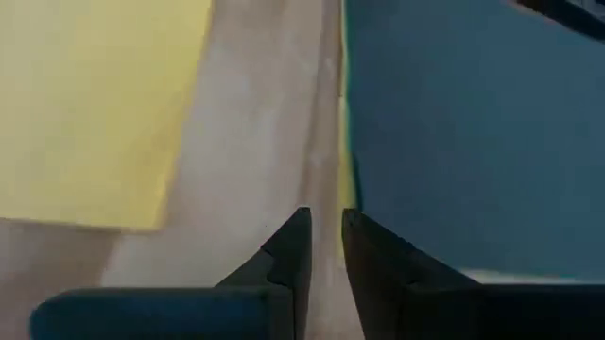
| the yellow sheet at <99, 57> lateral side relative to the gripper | left |
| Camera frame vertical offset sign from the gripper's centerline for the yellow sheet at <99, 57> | up |
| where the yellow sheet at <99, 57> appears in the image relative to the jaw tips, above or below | above |
